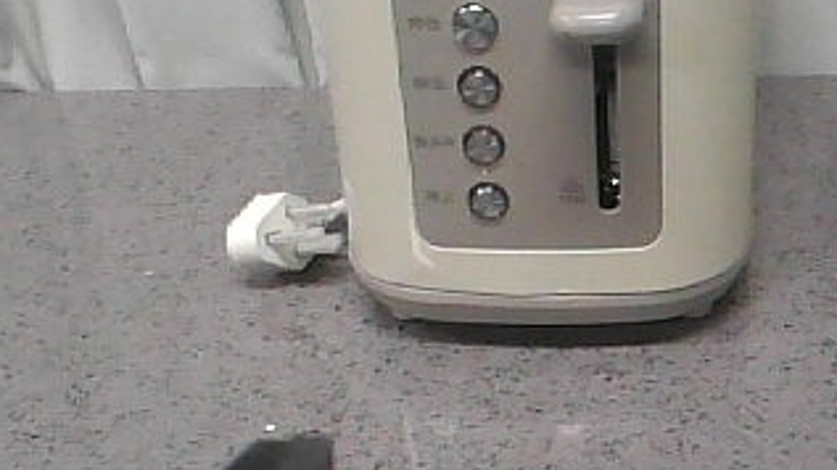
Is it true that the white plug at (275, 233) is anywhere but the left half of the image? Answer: No
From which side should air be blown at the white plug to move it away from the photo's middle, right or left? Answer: Right
